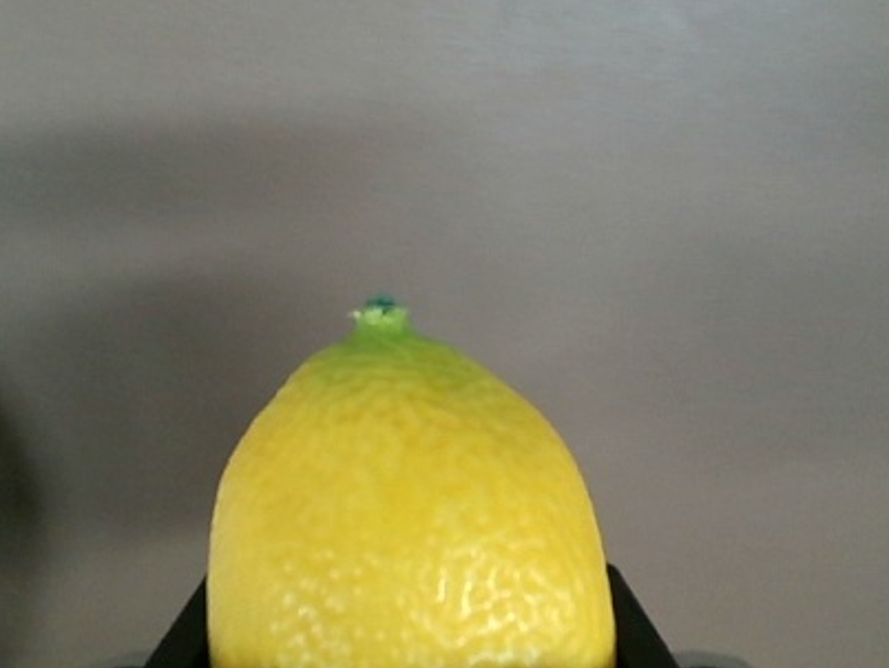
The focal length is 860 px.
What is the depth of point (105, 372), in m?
0.278
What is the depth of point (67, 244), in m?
0.269
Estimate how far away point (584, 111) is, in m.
0.277
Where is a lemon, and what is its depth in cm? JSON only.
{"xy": [410, 580], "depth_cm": 10.7}
